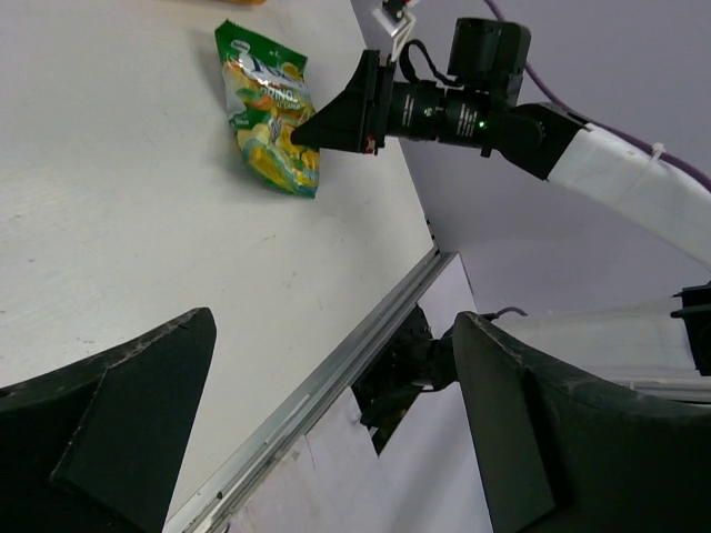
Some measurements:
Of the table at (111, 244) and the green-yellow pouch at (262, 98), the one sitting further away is the green-yellow pouch.
